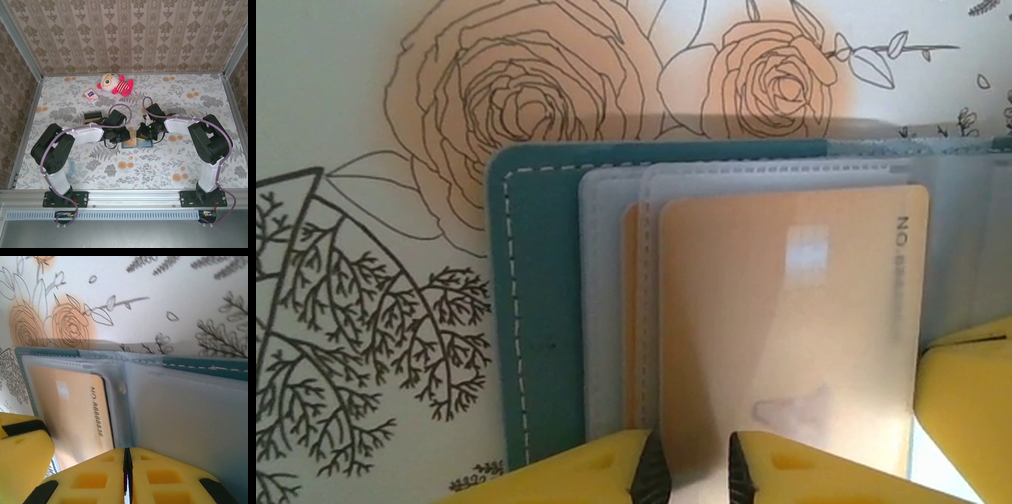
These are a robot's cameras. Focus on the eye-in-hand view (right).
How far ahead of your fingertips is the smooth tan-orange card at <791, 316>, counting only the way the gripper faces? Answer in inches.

0.6in forward.

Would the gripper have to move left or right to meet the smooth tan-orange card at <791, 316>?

right

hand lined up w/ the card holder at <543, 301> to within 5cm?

yes

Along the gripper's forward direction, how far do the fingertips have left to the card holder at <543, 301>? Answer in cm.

I'd say 0.6cm.

